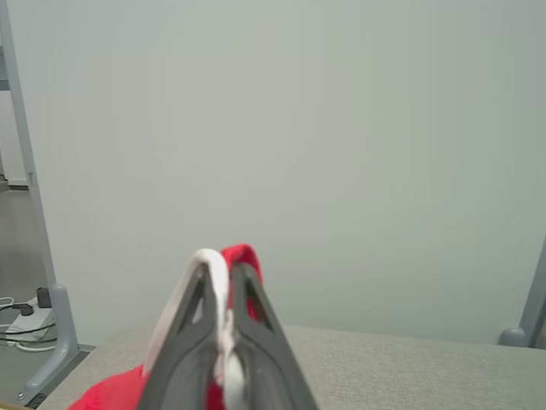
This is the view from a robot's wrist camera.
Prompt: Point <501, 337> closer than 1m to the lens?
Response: yes

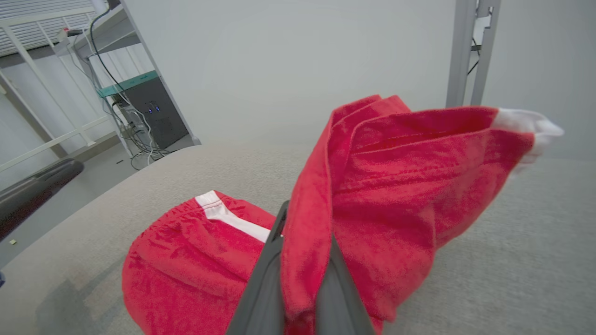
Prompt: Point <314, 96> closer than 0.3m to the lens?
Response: no

